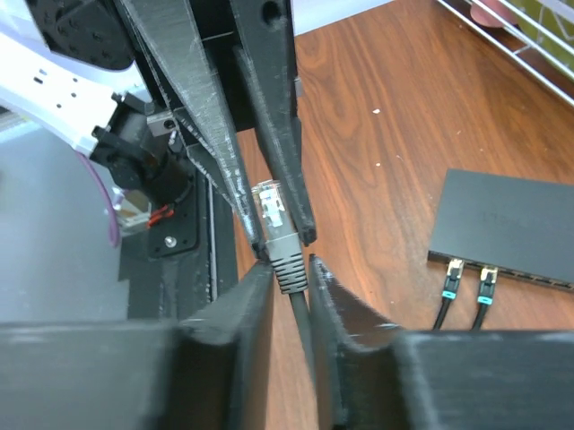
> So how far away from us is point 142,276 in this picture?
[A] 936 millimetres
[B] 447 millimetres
B
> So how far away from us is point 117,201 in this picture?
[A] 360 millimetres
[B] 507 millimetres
B
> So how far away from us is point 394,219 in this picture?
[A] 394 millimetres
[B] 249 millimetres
A
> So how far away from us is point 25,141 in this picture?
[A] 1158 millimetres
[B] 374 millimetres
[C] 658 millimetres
C
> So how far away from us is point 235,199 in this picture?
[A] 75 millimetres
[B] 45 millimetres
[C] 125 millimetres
C
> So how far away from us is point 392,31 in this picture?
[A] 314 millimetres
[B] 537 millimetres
B
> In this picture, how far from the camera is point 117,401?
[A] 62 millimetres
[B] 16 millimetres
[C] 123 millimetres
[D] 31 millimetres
D
